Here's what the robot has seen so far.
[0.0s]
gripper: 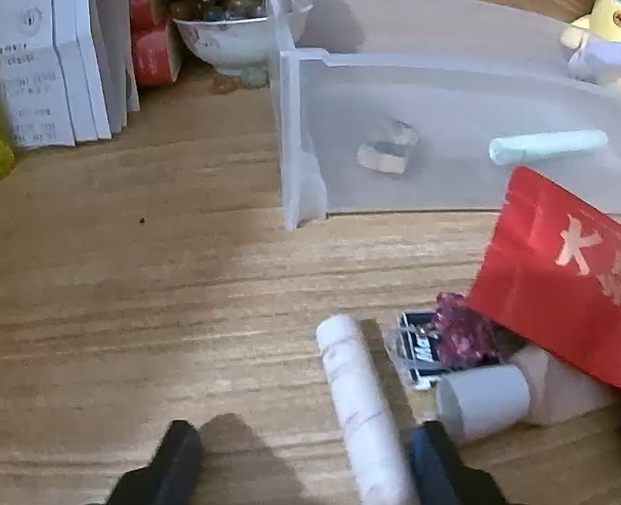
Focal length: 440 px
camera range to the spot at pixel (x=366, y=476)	103 millimeters.
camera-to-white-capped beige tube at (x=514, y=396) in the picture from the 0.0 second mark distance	112 millimeters.
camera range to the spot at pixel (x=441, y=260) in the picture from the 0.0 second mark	181 millimeters.
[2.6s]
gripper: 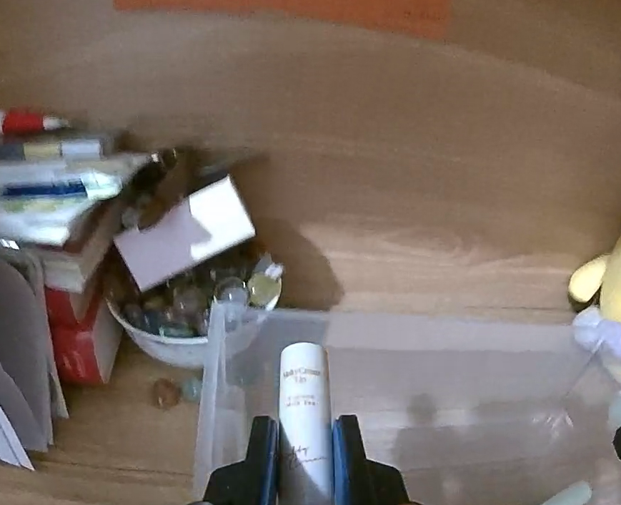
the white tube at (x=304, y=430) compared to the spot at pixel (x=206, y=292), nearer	The white tube at (x=304, y=430).
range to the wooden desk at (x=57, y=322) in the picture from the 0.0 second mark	153 millimeters.
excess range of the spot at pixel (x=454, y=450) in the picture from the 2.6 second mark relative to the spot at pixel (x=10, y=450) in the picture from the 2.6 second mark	66 millimeters.
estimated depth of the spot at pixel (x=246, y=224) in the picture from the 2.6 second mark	236 millimeters.
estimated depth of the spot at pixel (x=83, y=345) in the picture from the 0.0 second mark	146 millimeters.
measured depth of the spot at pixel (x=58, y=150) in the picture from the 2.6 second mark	217 millimeters.
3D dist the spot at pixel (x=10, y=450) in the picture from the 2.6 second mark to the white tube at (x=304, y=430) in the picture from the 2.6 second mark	181 millimeters.
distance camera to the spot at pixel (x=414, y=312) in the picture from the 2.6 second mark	373 millimeters.
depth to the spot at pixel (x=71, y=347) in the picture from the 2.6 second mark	217 millimeters.
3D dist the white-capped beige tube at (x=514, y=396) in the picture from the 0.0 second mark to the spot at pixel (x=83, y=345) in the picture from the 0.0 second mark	149 millimeters.
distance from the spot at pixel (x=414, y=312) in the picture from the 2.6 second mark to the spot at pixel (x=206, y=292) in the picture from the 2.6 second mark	199 millimeters.
